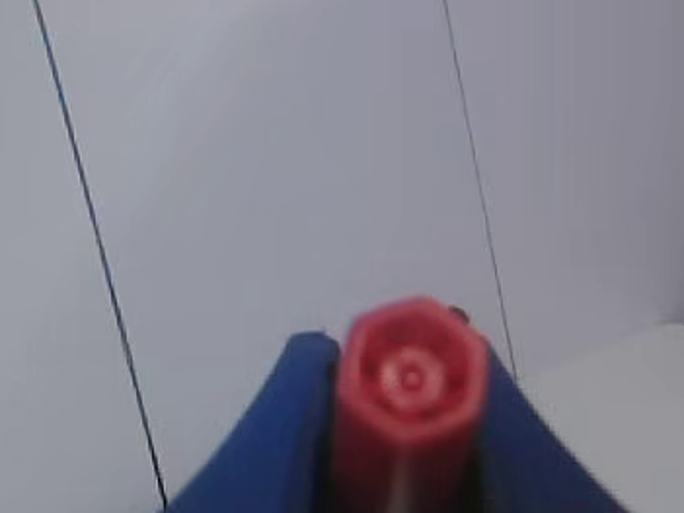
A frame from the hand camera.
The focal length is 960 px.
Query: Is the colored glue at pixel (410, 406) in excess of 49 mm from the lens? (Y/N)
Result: Y
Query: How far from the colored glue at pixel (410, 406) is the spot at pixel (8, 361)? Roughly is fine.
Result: 826 mm
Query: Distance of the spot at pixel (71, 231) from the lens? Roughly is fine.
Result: 843 mm
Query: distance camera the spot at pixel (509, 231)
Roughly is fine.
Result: 1017 mm
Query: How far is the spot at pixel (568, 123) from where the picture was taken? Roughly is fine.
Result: 1020 mm
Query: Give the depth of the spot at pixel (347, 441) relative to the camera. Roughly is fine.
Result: 82 mm
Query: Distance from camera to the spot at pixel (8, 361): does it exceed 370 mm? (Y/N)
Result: Y
